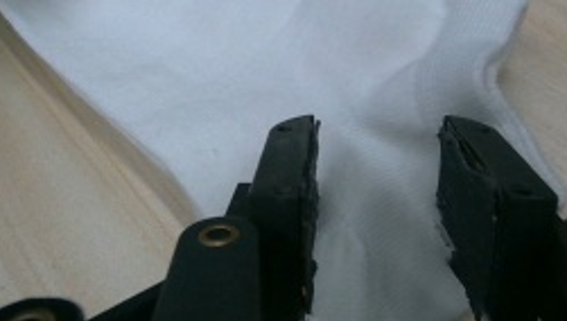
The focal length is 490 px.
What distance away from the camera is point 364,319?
0.091 m

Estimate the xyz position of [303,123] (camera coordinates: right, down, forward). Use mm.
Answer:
(4, -7, 90)

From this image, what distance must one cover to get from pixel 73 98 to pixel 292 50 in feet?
0.227

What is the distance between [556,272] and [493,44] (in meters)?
0.051

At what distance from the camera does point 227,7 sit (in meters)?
0.134

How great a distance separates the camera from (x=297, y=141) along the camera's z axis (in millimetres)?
84

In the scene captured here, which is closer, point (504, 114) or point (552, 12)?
point (504, 114)

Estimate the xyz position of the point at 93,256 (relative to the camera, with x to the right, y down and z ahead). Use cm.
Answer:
(-4.6, 2.3, 12.8)

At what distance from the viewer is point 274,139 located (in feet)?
0.281

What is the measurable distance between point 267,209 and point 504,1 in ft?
0.225

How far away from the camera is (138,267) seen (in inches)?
4.89

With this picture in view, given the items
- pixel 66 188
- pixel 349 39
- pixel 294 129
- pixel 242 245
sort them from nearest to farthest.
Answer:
1. pixel 242 245
2. pixel 294 129
3. pixel 349 39
4. pixel 66 188

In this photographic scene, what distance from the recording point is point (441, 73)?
9.7cm

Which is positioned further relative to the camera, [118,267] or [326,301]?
[118,267]

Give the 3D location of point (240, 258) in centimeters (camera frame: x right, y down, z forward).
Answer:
(-0.5, 1.2, 6.4)

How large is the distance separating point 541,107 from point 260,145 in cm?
7.0

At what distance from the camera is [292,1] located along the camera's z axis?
0.424 ft

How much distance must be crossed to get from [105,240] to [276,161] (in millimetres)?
69

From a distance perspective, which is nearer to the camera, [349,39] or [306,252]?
[306,252]

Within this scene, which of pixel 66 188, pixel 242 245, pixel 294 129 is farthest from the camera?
pixel 66 188

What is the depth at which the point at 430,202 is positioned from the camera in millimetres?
93

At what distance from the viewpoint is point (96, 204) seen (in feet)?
0.437
